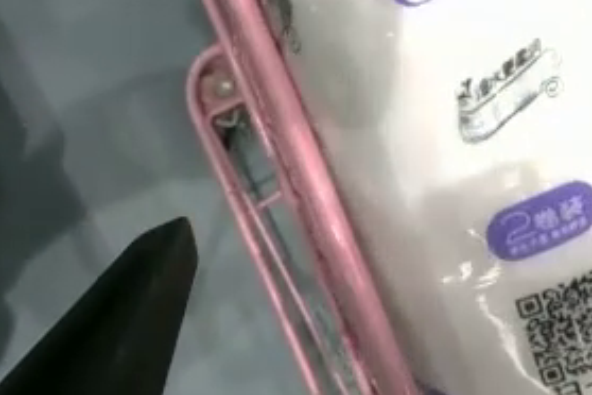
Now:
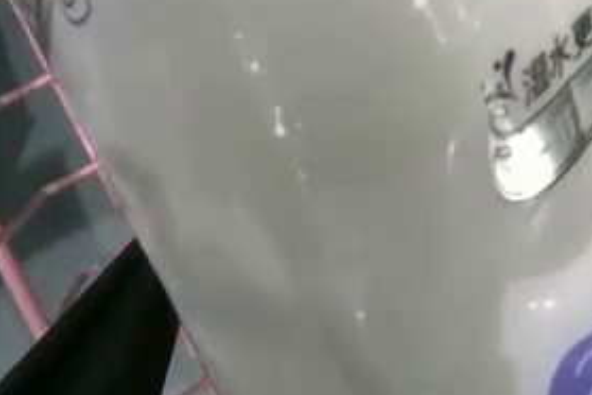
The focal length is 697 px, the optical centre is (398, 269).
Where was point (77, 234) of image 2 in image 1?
[79, 228]
